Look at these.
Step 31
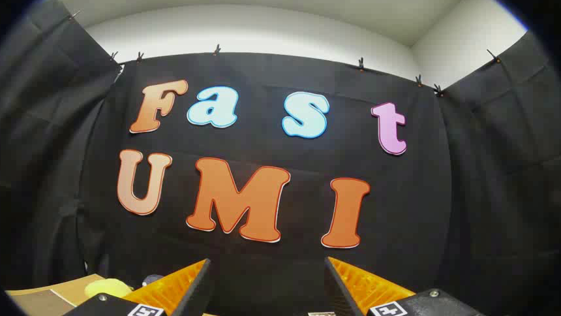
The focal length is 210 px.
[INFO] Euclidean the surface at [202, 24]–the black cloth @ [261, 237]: 68.3in
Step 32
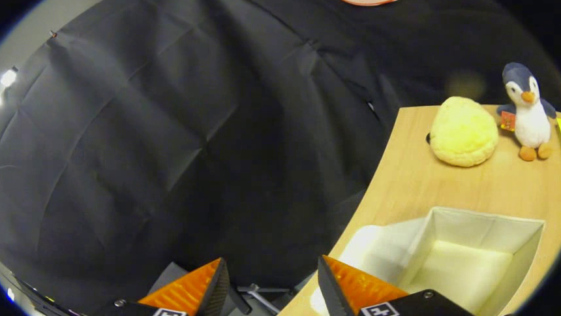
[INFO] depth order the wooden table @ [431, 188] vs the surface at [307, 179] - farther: the surface at [307, 179]
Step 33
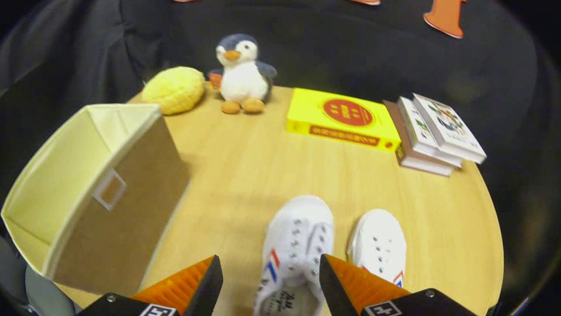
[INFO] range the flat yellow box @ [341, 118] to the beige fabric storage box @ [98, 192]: 17.8in
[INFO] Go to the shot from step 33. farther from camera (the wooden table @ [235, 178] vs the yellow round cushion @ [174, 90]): the yellow round cushion
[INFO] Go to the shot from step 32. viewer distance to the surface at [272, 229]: 33.8in
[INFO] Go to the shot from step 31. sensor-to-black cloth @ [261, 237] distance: 28.3in
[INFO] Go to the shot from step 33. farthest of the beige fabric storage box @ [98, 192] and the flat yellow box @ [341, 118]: the flat yellow box
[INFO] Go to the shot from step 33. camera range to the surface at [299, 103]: 19.0in
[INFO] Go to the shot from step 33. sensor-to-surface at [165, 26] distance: 25.4in
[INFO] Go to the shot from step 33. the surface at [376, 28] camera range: 18.6in
